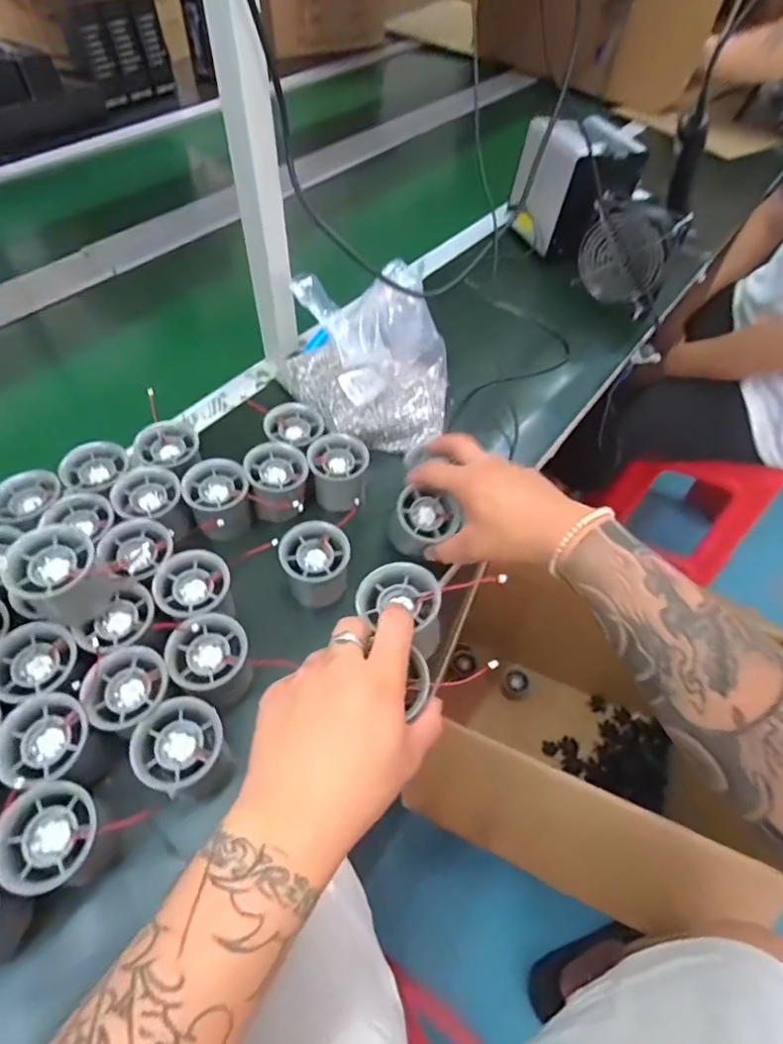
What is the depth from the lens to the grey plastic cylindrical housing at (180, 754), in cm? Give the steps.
Edge pixels: (128, 752), (230, 752)
True size across the view ≈ 7.2 cm
Size in the image = 230 − 128 = 102 px
Focal length ≈ 560 px
Depth = focal length × true size ÷ size in the image = 560 × 7.2 ÷ 102 = 39.5 cm
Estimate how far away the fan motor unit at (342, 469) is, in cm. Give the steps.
Edge pixels: (338, 433), (338, 514)
True size across the view ≈ 7.9 cm
Size in the image = 514 − 433 = 81 px
Depth = focal length × true size ÷ size in the image = 560 × 7.9 ÷ 81 = 54.6 cm
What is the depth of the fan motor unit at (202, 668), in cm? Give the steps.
Edge pixels: (218, 613), (218, 710)
True size across the view ≈ 7.3 cm
Size in the image = 710 − 613 = 97 px
Depth = focal length × true size ÷ size in the image = 560 × 7.3 ÷ 97 = 42.1 cm
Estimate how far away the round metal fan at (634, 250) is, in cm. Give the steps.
Edge pixels: (650, 200), (605, 305)
True size across the view ≈ 16.0 cm
Size in the image = √((650 − 605)² + (305 − 200)²) = 114 px
Depth = focal length × true size ÷ size in the image = 560 × 16.0 ÷ 114 = 78.6 cm
